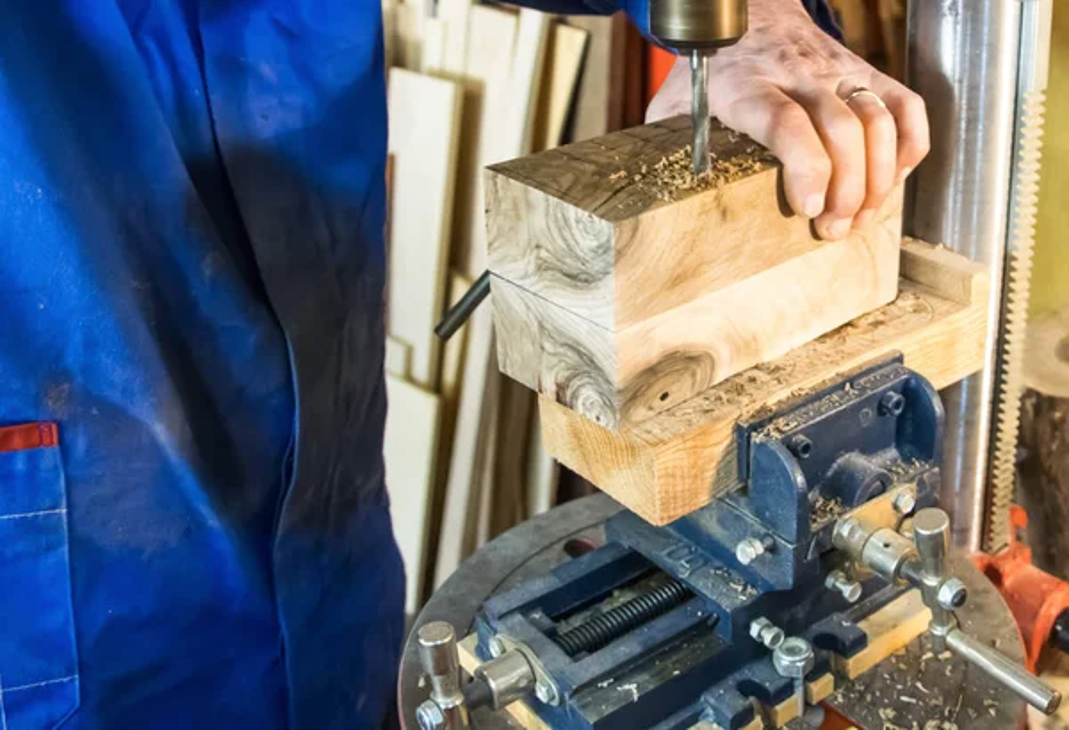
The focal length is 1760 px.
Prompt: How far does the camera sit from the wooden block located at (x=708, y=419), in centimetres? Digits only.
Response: 78.2

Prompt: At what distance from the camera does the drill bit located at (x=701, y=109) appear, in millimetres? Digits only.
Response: 761

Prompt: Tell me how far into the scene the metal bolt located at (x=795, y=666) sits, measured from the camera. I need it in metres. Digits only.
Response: 0.803

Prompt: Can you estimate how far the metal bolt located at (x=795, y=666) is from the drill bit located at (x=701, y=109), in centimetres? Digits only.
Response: 25.6

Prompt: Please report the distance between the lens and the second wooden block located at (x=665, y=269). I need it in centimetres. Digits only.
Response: 74.8

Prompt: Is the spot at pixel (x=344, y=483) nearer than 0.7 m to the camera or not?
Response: No.

